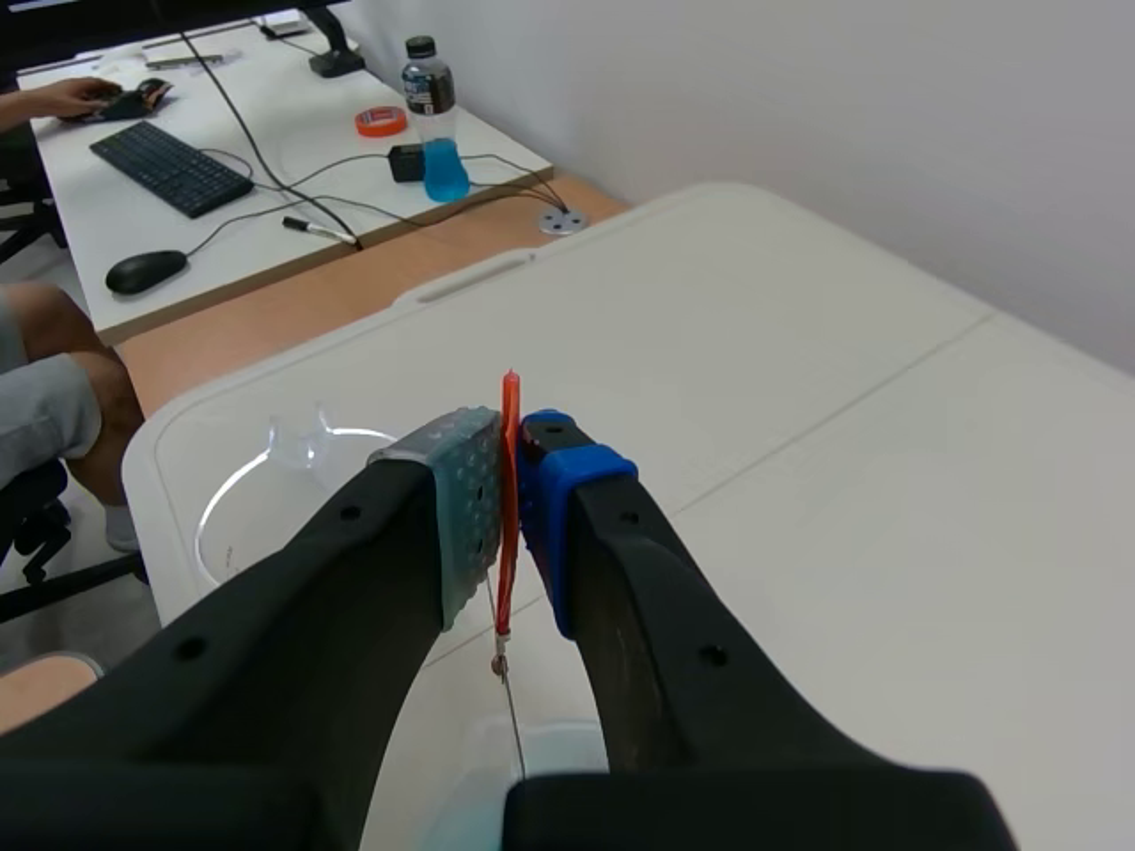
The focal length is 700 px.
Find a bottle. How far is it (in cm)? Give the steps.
Location: (428, 78)
Endpoints: (421, 36), (448, 200)
Span in pixels = sqrt((448 - 421)**2 + (200 - 36)**2) = 166 px
True span ~ 22.2 cm
Distance = focal length * true span / span in pixels = 700 * 22.2 / 166 = 93.6 cm
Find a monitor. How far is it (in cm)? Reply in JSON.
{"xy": [41, 31], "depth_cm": 106.1}
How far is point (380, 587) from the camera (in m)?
0.087
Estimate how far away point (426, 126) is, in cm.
98.7
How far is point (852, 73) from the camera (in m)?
0.643
